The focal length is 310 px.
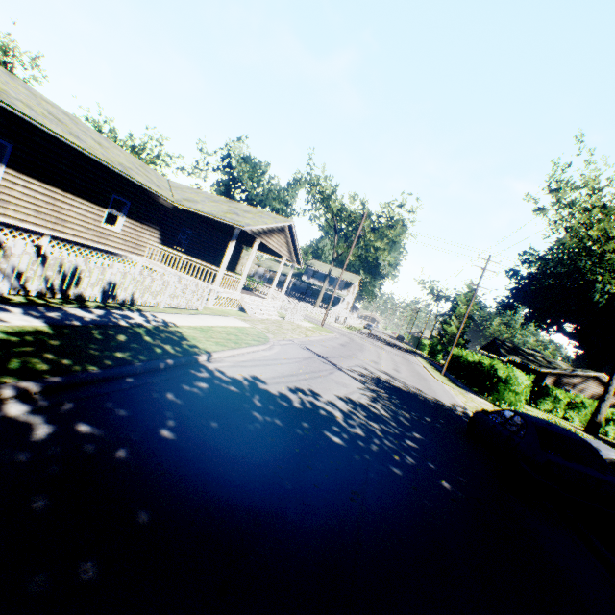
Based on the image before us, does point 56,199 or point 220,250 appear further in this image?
point 220,250

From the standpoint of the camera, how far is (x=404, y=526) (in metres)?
4.20

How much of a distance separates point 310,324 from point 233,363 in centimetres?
2004

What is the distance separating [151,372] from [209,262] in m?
18.3

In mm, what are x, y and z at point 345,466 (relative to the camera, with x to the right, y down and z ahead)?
(641, 2685, 5191)

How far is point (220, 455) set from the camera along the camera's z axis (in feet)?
13.7

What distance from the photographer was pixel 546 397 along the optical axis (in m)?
33.8

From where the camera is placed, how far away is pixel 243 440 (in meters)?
4.77

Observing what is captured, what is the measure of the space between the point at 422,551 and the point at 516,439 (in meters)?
5.25

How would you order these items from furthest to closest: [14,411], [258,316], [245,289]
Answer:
[245,289], [258,316], [14,411]

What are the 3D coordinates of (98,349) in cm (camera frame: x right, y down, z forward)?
(-390, 78, 574)

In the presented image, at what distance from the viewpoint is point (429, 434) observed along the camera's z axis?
8852 millimetres

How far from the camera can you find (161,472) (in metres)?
3.48

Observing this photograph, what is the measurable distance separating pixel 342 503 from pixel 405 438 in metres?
4.10

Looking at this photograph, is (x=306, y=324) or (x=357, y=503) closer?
(x=357, y=503)

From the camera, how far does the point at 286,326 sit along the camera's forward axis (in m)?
20.4

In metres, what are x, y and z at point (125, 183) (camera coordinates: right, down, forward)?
(-8.68, -5.93, 14.66)

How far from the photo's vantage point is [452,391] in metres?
20.3

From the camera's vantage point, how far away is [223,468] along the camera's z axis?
155 inches

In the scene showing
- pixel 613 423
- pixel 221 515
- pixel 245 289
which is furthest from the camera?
pixel 613 423

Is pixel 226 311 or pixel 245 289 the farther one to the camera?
pixel 245 289

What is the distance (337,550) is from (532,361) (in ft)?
157

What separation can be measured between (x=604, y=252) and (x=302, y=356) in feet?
118
